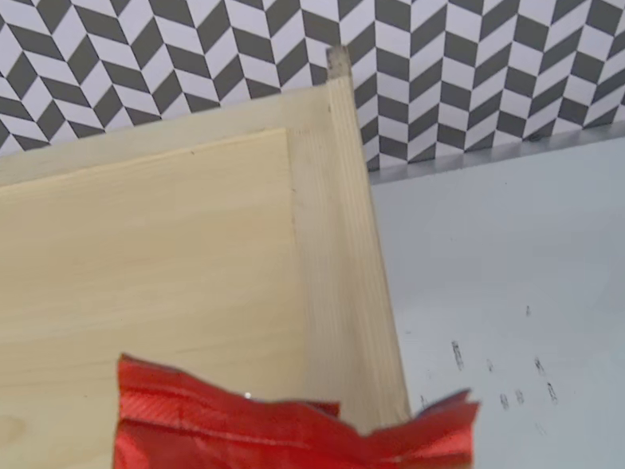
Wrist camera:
Relative to the camera, the point at (354, 347) sits at a depth of 157 mm.
Relative to the camera, the point at (230, 202) sits at a depth of 202 mm.
Relative to the camera, the point at (211, 214) sits at a depth of 200 mm.
Relative to the camera, the point at (549, 376) sits at a depth of 379 mm.
